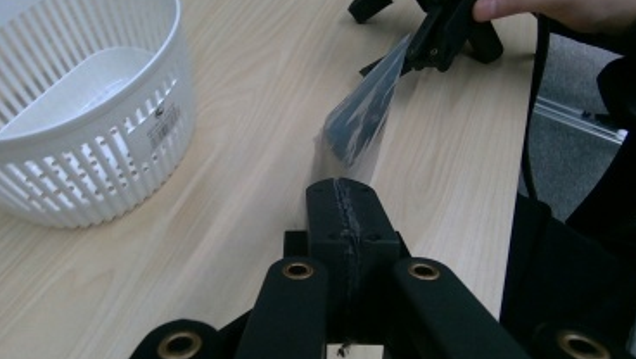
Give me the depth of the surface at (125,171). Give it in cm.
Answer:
21.3cm.
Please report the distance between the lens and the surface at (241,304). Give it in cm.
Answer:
22.6cm.
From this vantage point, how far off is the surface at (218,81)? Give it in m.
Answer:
0.326m.
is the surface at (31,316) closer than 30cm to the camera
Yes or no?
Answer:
Yes.
